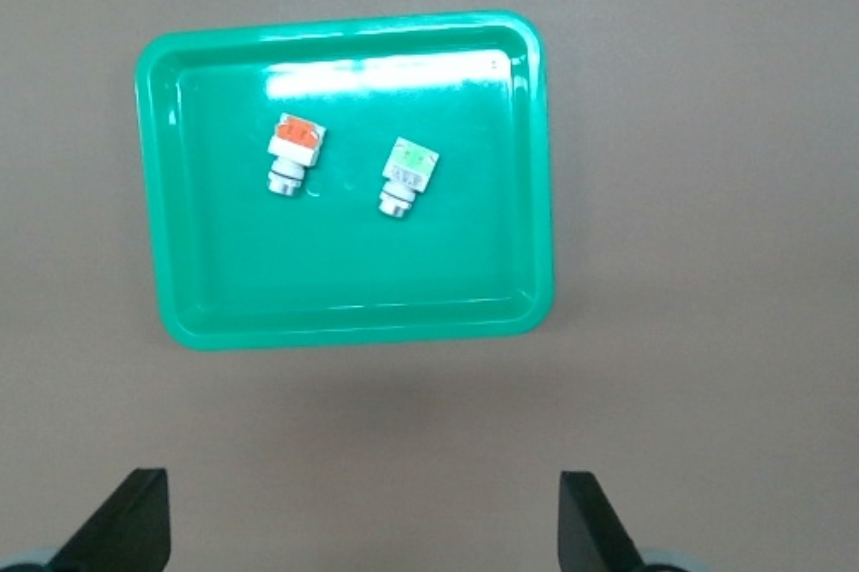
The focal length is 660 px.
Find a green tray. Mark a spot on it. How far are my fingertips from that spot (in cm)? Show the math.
Where the fingertips would meet: at (366, 486), depth ≈ 16.4 cm
Green tray: at (200, 304), depth ≈ 58.1 cm
Ahead = object depth − fingertip depth = 58.1 − 16.4 = 41.7 cm
Right of the fingertips ≈ -17.2 cm
Down from the fingertips ≈ -0.2 cm
Straight-line distance = √(ahead² + right² + down²) = √(41.7² + (-17.2)² + (-0.2)²) = 45.1 cm
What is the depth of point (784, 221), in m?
0.563
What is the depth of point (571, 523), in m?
0.138
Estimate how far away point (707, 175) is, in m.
0.560
